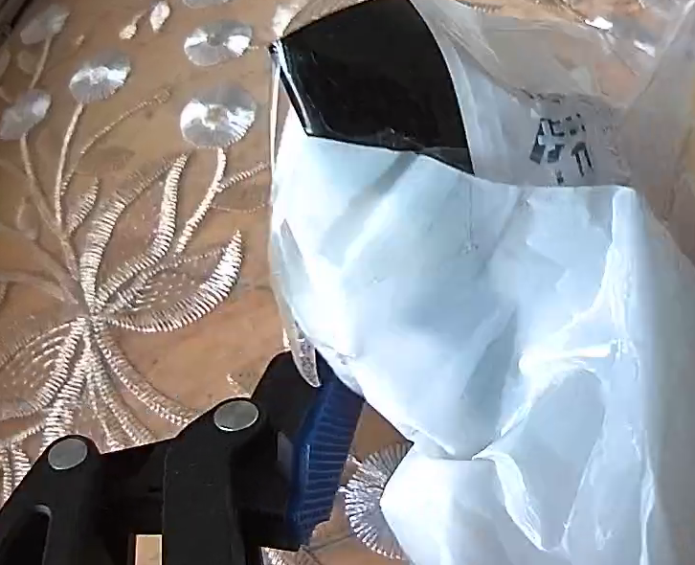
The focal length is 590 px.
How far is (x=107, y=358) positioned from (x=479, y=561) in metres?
0.10

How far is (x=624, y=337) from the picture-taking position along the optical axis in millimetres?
61

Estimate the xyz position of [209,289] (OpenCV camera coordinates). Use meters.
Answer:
(-0.034, 0.003, 0.142)

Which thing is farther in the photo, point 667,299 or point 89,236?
point 89,236

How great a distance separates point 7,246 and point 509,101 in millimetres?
152

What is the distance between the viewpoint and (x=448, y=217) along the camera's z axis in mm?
72

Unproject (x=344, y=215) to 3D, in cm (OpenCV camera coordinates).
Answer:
(0.0, -0.9, 7.9)

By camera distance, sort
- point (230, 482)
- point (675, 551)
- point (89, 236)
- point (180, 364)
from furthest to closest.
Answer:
point (89, 236) > point (180, 364) > point (230, 482) > point (675, 551)

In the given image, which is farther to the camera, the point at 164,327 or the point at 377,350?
the point at 164,327

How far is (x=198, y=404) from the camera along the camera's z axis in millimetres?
129

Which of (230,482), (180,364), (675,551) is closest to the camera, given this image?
(675,551)

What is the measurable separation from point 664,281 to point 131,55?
18.9cm

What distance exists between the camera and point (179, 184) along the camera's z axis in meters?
0.16

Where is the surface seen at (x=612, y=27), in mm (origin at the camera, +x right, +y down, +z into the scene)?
(85, -83, 166)

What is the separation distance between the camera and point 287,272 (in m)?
0.09

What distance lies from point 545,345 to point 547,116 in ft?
0.10

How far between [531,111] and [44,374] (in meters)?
0.13

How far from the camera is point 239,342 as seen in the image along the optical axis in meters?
0.14

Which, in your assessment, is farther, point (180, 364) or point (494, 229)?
point (180, 364)

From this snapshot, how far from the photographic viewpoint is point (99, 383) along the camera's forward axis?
0.440 ft

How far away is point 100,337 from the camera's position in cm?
14.0

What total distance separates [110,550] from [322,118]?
0.229 feet

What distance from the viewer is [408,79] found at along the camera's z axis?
0.08m
